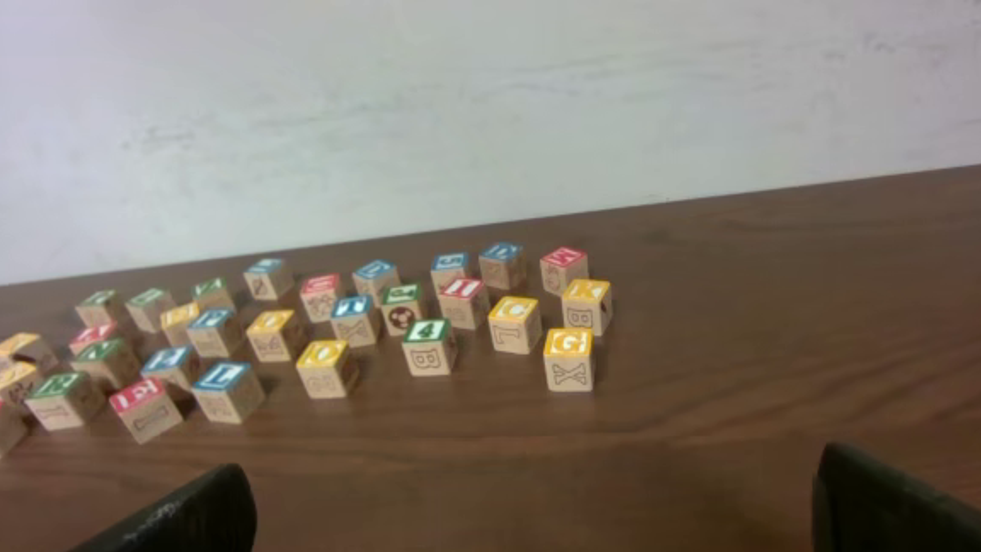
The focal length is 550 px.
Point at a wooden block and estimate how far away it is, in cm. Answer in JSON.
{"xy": [569, 356], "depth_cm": 35.2}
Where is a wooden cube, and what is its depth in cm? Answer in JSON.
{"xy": [67, 401], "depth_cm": 39.7}
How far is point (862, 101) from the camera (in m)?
0.54
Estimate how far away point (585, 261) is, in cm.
46.0
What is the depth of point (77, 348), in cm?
45.7
